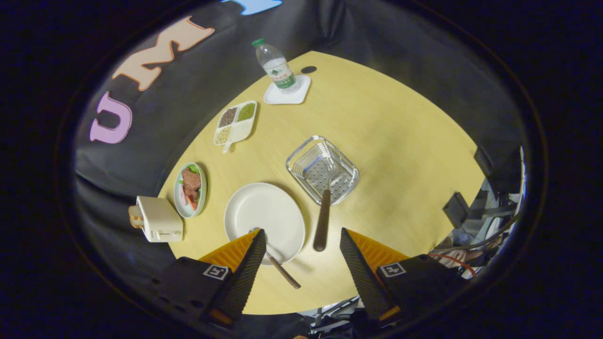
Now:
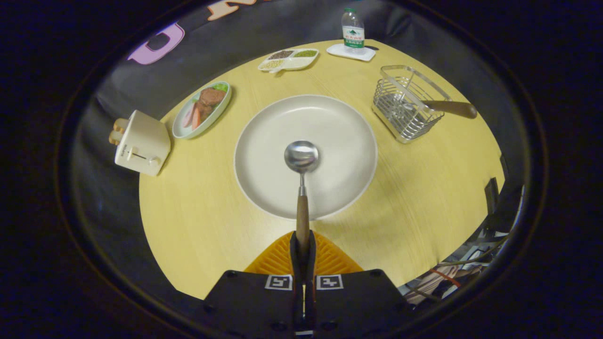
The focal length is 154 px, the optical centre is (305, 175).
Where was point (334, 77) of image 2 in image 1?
[273, 143]
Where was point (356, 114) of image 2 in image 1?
[287, 196]
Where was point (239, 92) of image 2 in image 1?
[209, 171]
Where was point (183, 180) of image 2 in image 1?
[203, 245]
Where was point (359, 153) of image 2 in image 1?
[298, 223]
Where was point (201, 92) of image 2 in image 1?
[182, 174]
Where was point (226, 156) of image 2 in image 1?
[223, 230]
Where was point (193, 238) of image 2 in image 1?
hidden
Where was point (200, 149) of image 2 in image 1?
[204, 224]
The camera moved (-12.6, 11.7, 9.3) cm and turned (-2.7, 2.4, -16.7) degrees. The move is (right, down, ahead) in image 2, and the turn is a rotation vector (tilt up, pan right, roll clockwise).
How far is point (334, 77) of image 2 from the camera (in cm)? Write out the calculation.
In image 1: (273, 143)
Lens distortion: too large to triangulate
Depth ≈ 27.0 cm
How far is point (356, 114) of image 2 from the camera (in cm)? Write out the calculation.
In image 1: (287, 196)
Lens distortion: too large to triangulate
Depth ≈ 19.2 cm
